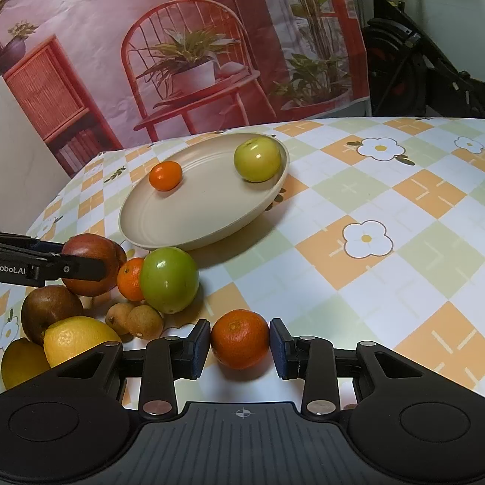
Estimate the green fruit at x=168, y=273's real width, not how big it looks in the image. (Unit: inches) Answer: Around 1.7 inches, I'd say.
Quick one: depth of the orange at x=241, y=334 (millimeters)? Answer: Roughly 135 millimeters.
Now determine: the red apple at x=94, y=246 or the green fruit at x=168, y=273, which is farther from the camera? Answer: The red apple is further away.
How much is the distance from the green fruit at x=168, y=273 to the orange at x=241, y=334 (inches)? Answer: About 3.2 inches apart.
